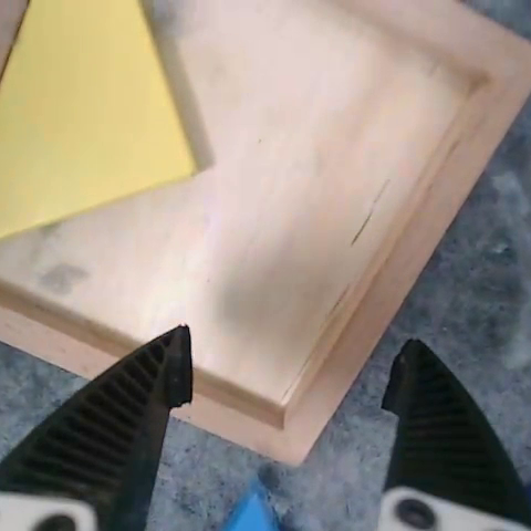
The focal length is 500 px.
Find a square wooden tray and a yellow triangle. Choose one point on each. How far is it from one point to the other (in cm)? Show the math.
Square wooden tray: at (420, 254), depth ≈ 12.7 cm
Yellow triangle: at (73, 123), depth ≈ 12.0 cm
Gap in the image plane ≈ 9.2 cm
Depth gap = 12.7 − 12.0 = 0.7 cm
Total distance = √(gap in the image plane² + depth gap²) = √(9.2² + 0.7²) = 9.2 cm
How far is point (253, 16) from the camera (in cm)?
12.0
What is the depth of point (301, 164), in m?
0.128
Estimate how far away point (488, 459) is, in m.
0.085
